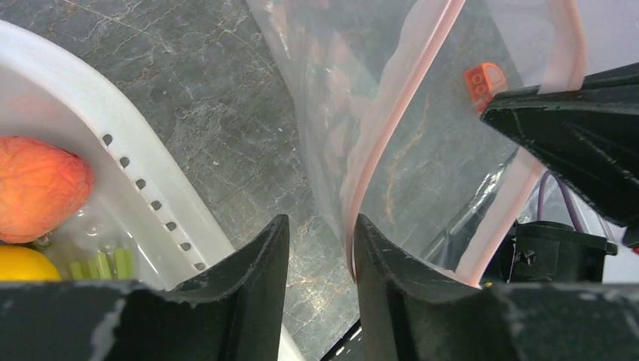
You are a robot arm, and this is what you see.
- fingers to the food at (47, 177) forward along the gripper's axis: 5 centimetres
- the yellow fruit at (25, 265) distance from fingertips: 19 centimetres
- the food at (47, 177) left/right from fingers: left: 17 centimetres
